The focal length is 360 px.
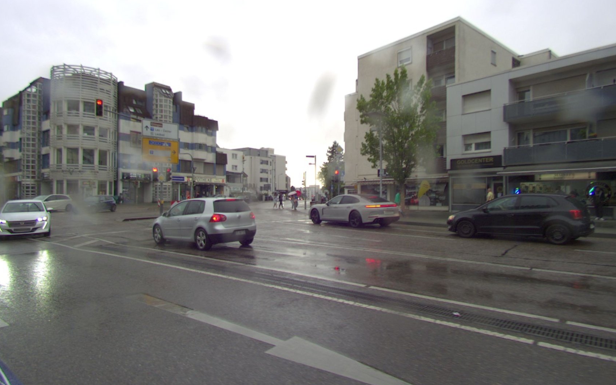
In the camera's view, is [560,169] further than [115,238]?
Yes

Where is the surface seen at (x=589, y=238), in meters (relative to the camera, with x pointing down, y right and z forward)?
(1.21, 7.63, 10.30)

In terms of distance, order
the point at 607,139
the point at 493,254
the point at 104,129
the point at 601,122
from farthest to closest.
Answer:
the point at 104,129 → the point at 601,122 → the point at 607,139 → the point at 493,254

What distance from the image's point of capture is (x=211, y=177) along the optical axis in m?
64.3

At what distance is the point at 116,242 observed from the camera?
11380 millimetres

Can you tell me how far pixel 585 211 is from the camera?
33.4ft

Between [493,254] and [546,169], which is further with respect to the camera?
[546,169]

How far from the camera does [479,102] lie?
84.0 feet

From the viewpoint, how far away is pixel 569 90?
21.4 meters

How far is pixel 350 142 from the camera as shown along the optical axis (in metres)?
48.2

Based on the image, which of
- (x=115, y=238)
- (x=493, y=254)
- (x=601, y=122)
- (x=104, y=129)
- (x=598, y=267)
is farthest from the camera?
(x=104, y=129)

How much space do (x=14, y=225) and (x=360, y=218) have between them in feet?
45.1

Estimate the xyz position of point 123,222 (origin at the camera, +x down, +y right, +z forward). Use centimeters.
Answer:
(150, -943, 1809)

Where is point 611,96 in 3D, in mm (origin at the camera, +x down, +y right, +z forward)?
(-4924, 15937, 20011)

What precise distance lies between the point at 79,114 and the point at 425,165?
42.4m

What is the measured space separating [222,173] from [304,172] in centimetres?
3542

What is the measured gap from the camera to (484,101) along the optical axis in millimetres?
25320

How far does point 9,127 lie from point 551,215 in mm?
75421

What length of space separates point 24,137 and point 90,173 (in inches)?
590

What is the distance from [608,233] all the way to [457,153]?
1590 centimetres

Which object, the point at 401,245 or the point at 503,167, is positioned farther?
the point at 503,167

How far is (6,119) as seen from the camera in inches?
2300

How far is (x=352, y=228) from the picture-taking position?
1385 cm
